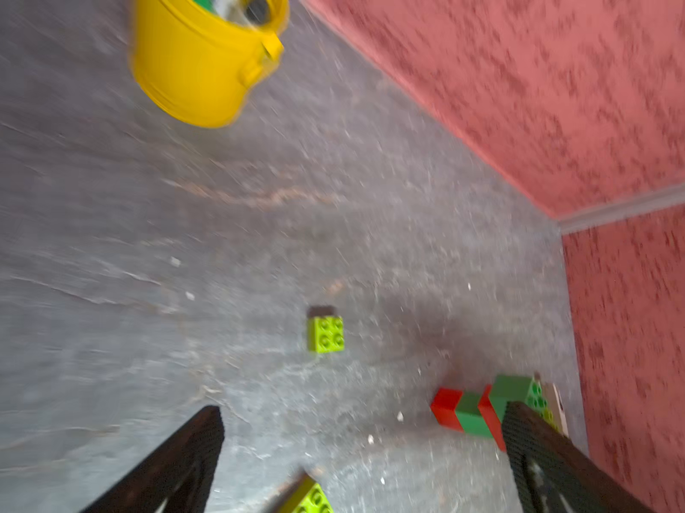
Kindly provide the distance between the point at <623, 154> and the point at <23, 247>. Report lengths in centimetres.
90.3 cm
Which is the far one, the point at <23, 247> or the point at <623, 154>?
the point at <623, 154>
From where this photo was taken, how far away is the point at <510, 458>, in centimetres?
8.8 cm
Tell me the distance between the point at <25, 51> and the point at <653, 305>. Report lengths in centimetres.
106.2 cm
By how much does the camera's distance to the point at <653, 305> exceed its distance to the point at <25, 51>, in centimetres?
39.1 cm
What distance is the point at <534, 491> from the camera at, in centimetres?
7.8 cm
